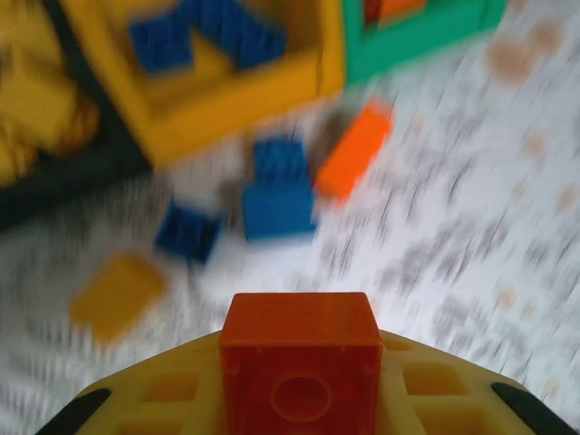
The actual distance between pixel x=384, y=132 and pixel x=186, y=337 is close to 173 millimeters.
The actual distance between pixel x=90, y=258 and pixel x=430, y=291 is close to 218 millimeters.
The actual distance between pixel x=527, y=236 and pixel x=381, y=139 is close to 136 millimeters.
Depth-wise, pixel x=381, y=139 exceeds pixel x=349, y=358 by 148 millimeters.
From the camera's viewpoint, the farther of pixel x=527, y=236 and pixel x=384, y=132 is pixel x=527, y=236.
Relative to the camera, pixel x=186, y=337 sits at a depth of 214 millimeters.
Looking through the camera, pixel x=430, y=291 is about 237 millimeters away.
